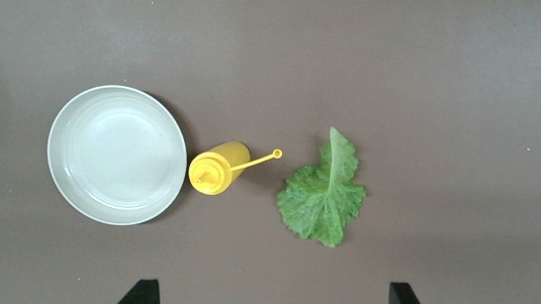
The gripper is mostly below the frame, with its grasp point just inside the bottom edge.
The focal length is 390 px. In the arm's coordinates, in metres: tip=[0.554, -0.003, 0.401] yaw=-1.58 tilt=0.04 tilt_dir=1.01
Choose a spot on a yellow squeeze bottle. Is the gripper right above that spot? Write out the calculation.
Yellow squeeze bottle: at (216, 167)
Spot straight below the gripper: (302, 163)
Error right in the picture ≈ -0.085 m
Error up in the picture ≈ 0.017 m
Picture right, in the arm's axes = (cos(yaw), sin(yaw)) = (cos(-1.58), sin(-1.58)) = (-0.009, -1.000)
Picture up, in the arm's axes = (-sin(yaw), cos(yaw)) = (1.000, -0.009)
Move = error right × picture right + error up × picture up = -0.085 × (-0.009, -1.000) + 0.017 × (1.000, -0.009) = (0.018, 0.085) m
Target = tip + move = (0.554, -0.003) + (0.018, 0.085) = (0.572, 0.082) m
Length of the move = √(0.018² + 0.085²) = 0.087 m
Lined up (within 0.02 m)? 0.087 ≥ 0.02, so no
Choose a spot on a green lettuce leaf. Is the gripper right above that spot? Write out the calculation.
Green lettuce leaf: at (320, 200)
Spot straight below the gripper: (302, 163)
Error right in the picture ≈ 0.025 m
Error up in the picture ≈ -0.049 m
Picture right, in the arm's axes = (cos(yaw), sin(yaw)) = (cos(-1.58), sin(-1.58)) = (-0.009, -1.000)
Picture up, in the arm's axes = (-sin(yaw), cos(yaw)) = (1.000, -0.009)
Move = error right × picture right + error up × picture up = 0.025 × (-0.009, -1.000) + (-0.049) × (1.000, -0.009) = (-0.049, -0.025) m
Target = tip + move = (0.554, -0.003) + (-0.049, -0.025) = (0.505, -0.028) m
Length of the move = √((-0.049)² + (-0.025)²) = 0.055 m
Lined up (within 0.02 m)? 0.055 ≥ 0.02, so no
